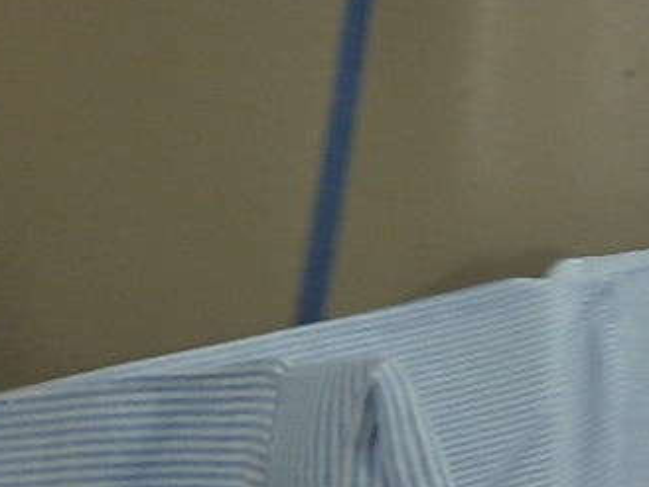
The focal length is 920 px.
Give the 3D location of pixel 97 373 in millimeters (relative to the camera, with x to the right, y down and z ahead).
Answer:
(-63, 37, 266)

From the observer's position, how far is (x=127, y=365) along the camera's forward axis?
27.0cm

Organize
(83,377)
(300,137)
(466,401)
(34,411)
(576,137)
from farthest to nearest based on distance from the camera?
(576,137) > (300,137) > (466,401) > (83,377) > (34,411)

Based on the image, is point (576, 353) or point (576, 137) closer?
point (576, 353)

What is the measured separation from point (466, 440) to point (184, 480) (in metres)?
0.099

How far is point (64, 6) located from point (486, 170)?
150 millimetres

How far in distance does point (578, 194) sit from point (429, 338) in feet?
0.289

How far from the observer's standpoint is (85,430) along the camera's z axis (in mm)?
231

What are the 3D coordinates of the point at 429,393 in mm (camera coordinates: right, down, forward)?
(32, 46, 283)

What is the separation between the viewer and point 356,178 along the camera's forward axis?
30.9cm

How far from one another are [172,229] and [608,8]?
197 millimetres

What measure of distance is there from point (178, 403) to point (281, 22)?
14.6cm

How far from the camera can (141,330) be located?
0.909ft

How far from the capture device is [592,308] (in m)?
0.315

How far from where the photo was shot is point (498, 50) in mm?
339

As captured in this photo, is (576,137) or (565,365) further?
(576,137)

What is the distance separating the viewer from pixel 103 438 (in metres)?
0.229

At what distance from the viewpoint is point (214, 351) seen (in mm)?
273

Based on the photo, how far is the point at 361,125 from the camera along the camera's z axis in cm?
31.5

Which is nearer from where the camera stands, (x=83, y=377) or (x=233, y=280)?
(x=83, y=377)

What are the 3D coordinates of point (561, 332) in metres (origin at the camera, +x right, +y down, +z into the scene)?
(0.080, 0.030, 0.305)

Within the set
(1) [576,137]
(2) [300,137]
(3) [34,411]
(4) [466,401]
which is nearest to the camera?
(3) [34,411]
